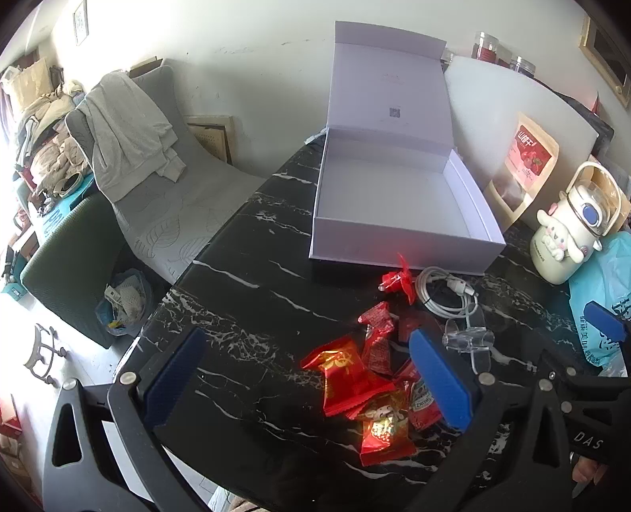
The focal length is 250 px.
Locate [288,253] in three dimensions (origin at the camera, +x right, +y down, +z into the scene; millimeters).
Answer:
(-30, -3, 271)

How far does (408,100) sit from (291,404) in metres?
0.465

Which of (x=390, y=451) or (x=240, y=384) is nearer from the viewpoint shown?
(x=390, y=451)

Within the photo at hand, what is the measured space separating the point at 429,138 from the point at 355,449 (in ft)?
1.417

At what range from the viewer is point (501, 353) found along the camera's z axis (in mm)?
194

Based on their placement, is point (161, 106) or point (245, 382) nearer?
point (245, 382)

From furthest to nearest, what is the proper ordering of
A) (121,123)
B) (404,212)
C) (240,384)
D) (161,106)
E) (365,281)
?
(161,106) > (121,123) > (404,212) > (365,281) > (240,384)

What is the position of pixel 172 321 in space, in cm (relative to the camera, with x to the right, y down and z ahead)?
(-14.5, 6.8, 21.1)

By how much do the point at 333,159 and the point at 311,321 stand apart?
0.281m

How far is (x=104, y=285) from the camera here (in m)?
0.659

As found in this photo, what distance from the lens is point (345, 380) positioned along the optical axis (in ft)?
0.516

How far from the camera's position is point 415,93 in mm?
341

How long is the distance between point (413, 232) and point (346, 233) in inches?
2.57

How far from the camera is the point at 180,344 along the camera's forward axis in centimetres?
8.4

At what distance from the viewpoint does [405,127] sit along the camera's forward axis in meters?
0.345

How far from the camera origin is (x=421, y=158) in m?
0.370

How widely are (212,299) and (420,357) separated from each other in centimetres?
20.3

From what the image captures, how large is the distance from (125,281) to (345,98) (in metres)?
0.933

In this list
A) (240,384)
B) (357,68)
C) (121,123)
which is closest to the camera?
(240,384)

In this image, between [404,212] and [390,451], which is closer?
[390,451]

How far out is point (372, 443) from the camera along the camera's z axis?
0.138 m

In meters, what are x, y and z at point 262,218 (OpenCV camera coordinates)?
(-0.067, -0.047, 0.302)

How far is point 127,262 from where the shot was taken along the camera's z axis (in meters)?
0.756
